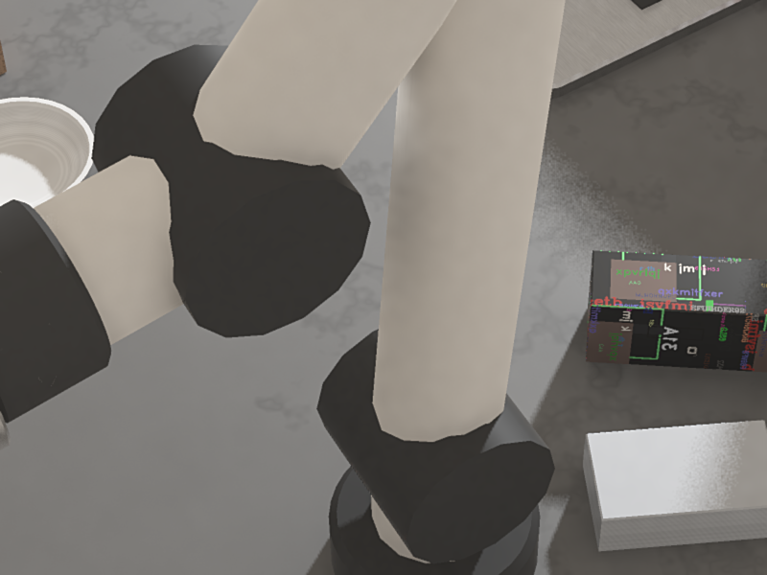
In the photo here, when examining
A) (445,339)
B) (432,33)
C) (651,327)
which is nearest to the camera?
(432,33)

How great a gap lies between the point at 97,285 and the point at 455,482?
0.723 ft

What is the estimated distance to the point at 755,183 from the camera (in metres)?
1.179

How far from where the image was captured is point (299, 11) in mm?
728

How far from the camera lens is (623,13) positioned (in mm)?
1256

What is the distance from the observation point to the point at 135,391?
1.089 metres

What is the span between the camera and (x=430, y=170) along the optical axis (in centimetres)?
79.7

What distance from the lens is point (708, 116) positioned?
121.5 cm

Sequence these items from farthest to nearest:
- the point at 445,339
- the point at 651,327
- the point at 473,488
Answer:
the point at 651,327, the point at 473,488, the point at 445,339

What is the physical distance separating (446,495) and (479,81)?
221 mm

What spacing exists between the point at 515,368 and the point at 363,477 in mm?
180

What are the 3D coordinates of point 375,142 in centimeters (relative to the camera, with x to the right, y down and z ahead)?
(-0.5, -8.3, 120.5)

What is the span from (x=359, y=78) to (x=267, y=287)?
0.091m

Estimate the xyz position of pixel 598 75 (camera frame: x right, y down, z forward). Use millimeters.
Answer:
(125, -124, 1232)

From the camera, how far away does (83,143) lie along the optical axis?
3.896 feet

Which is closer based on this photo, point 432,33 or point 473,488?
point 432,33

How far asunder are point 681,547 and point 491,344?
20.7 cm

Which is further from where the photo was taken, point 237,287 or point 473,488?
point 473,488

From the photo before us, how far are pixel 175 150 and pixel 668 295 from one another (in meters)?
0.377

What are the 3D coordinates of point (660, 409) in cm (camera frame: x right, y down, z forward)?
(14.1, 6.2, 107.6)

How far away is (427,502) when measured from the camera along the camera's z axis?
0.904m

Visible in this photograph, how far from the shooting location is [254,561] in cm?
101.9
